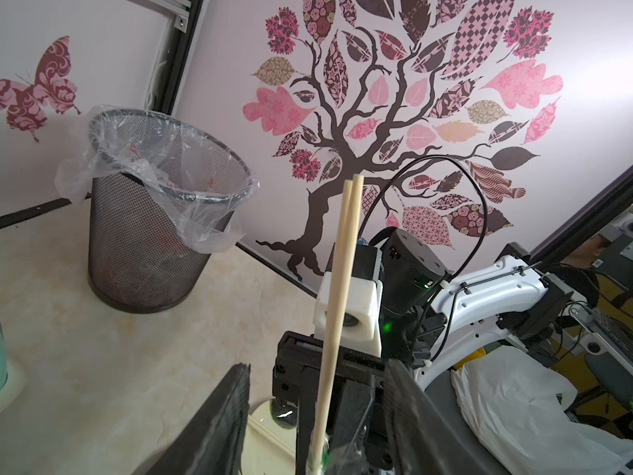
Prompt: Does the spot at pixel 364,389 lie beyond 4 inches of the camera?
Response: Yes.

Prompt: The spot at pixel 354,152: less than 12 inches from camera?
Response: No.

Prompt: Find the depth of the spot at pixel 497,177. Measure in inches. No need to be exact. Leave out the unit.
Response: 25

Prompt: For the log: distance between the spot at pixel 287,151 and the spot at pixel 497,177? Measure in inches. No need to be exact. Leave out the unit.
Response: 21

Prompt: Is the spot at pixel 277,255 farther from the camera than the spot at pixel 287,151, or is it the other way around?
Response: spot at pixel 277,255

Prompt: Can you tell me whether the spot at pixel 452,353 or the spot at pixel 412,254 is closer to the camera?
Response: spot at pixel 412,254

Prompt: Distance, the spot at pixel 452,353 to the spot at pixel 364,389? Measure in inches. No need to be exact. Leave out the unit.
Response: 14

